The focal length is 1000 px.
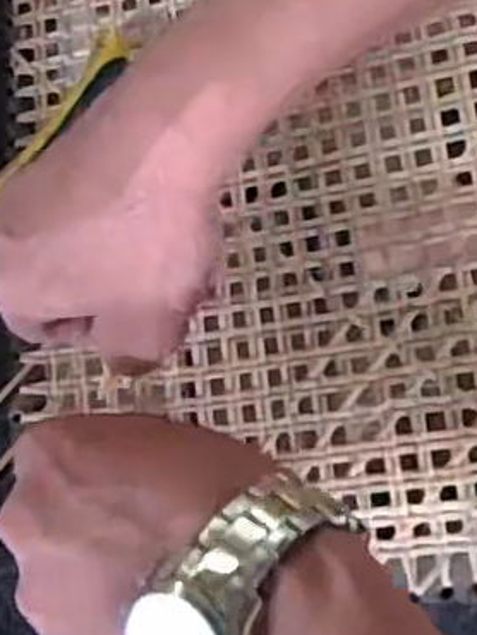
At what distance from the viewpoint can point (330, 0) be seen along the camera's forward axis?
0.896 ft

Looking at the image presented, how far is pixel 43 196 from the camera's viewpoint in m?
0.32

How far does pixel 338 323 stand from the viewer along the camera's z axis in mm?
398

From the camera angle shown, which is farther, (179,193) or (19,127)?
(19,127)

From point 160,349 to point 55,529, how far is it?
0.07m

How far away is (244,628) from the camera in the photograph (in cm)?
26.7

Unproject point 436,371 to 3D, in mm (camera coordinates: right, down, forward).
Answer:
(73, 20, 383)

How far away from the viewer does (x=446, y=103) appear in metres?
0.39

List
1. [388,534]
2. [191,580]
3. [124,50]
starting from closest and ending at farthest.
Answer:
[191,580] → [388,534] → [124,50]

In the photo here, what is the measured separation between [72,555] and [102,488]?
2.1cm

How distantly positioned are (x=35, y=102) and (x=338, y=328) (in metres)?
0.18

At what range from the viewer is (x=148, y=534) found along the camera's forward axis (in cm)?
29.1

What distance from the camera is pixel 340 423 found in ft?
1.30

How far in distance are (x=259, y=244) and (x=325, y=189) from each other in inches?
1.37

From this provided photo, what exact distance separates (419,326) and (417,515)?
0.07 meters

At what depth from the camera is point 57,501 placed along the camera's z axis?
31.1cm

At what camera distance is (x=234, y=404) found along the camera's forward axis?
0.41m

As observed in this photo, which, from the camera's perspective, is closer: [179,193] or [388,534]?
[179,193]

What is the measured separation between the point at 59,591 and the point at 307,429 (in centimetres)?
12.9

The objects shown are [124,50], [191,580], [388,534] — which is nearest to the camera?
[191,580]

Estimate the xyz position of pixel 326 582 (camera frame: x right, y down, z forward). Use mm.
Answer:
(23, 69, 270)

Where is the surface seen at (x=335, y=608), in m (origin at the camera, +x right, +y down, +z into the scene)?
(0.024, 0.073, 0.264)

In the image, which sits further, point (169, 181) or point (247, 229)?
point (247, 229)
